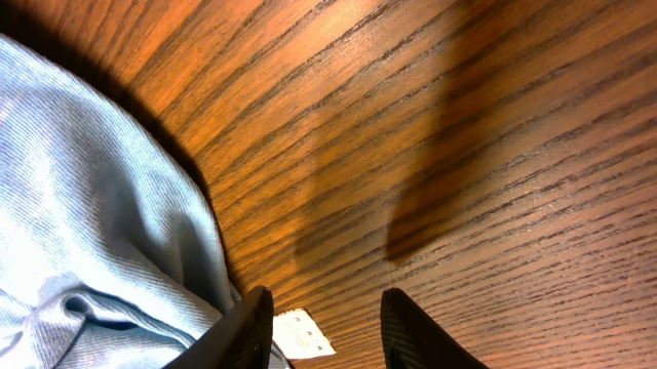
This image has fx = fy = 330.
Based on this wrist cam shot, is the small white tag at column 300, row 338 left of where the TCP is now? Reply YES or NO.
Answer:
YES
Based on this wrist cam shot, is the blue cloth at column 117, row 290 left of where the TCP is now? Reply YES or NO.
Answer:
YES
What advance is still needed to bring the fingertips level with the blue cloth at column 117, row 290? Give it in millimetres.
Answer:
15 millimetres
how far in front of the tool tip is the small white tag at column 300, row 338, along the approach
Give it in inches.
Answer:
1.0 inches
